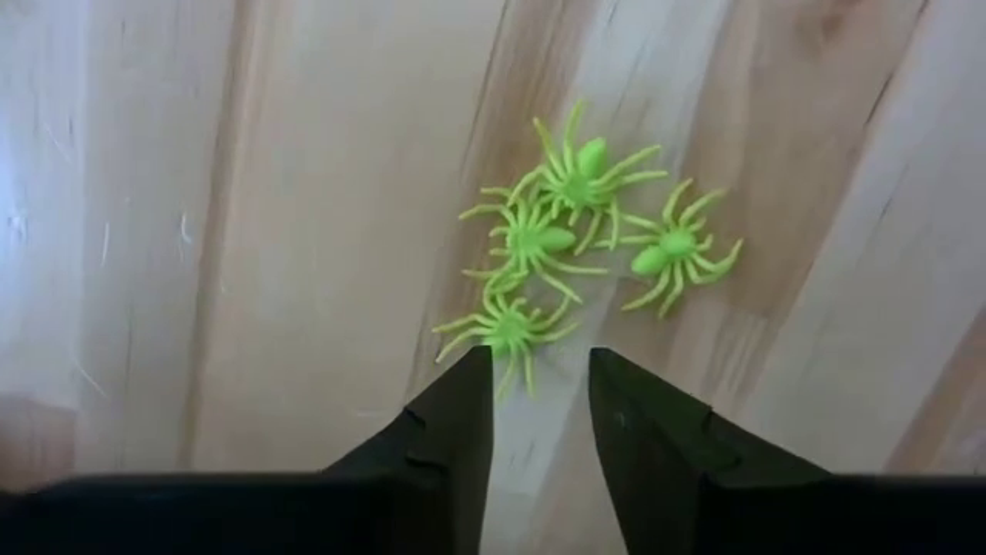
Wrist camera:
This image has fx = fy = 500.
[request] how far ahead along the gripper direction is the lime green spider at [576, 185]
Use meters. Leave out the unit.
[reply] 0.017
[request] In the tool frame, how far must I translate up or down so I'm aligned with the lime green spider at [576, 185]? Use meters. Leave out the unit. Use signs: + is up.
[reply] 0.037
